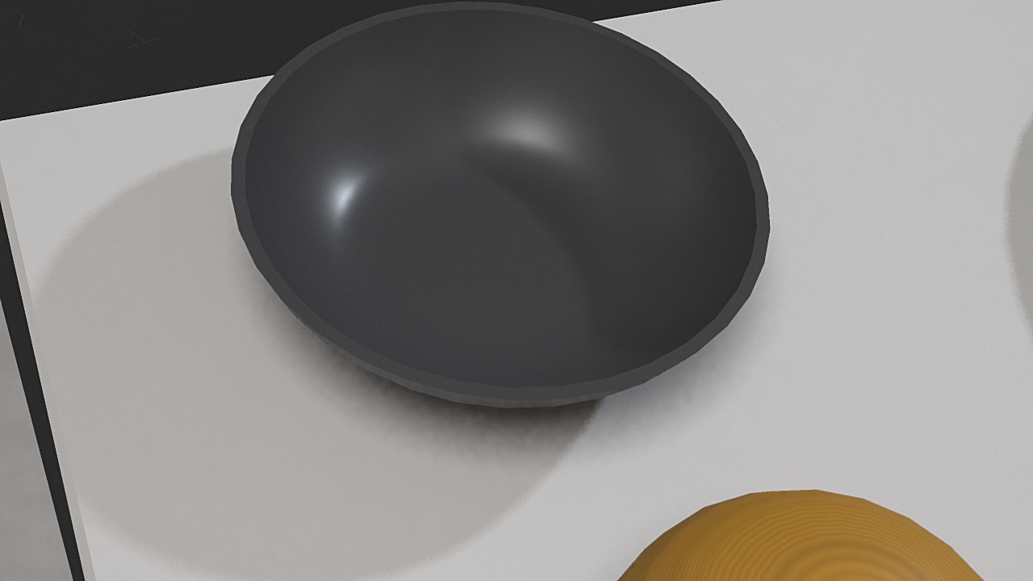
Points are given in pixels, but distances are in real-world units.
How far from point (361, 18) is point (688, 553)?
33.7 centimetres

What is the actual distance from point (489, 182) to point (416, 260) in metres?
0.031

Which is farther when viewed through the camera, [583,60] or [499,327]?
[583,60]

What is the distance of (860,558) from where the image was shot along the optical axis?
218mm

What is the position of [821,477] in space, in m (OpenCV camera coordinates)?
(0.067, 0.041, 0.309)

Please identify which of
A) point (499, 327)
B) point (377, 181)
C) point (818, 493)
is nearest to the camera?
point (818, 493)

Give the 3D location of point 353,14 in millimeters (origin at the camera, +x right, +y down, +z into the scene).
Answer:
(-59, -101, 517)

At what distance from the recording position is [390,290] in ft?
1.056

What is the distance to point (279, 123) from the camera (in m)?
0.322

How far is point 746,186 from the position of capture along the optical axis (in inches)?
12.62

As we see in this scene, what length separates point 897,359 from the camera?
332mm

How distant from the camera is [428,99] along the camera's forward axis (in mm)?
349

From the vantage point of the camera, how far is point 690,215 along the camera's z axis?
13.10 inches

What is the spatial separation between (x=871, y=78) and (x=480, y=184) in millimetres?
124

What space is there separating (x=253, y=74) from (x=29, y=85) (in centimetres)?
7.9

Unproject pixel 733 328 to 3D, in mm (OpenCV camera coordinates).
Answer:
(51, 9, 332)

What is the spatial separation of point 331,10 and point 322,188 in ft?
0.651

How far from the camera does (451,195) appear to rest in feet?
1.124

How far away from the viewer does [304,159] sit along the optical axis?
328mm

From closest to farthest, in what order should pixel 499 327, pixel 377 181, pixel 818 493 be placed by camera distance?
pixel 818 493 → pixel 499 327 → pixel 377 181

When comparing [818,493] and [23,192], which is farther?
[23,192]

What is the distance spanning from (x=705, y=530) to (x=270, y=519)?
0.099m
